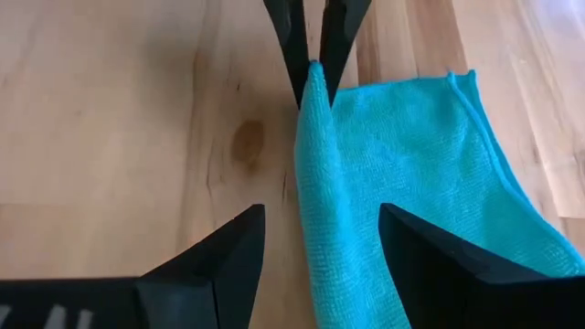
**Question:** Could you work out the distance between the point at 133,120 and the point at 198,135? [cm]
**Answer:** 3.2 cm

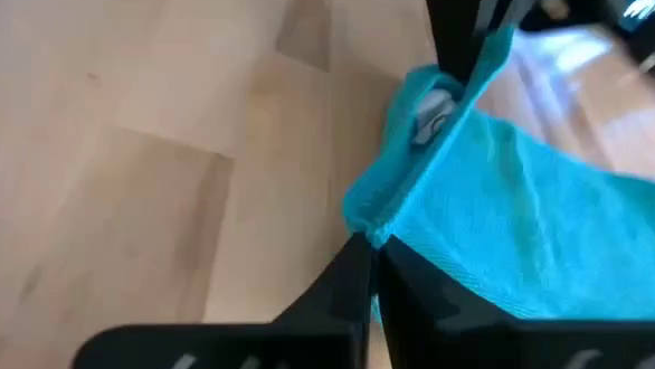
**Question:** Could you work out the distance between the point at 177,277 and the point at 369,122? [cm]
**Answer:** 11.6 cm

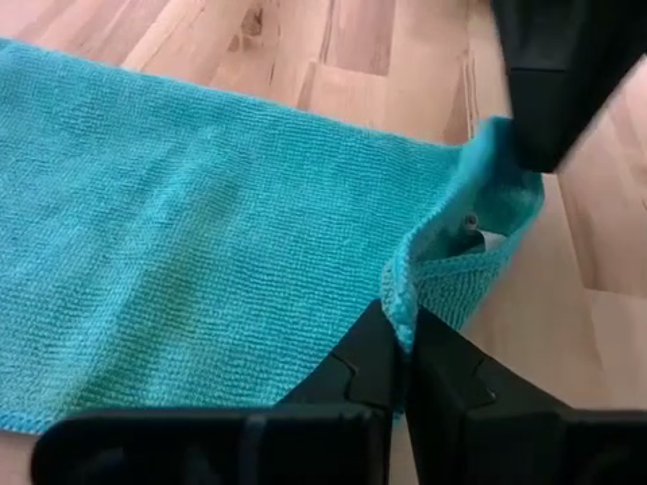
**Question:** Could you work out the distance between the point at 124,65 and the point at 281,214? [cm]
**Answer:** 12.4 cm

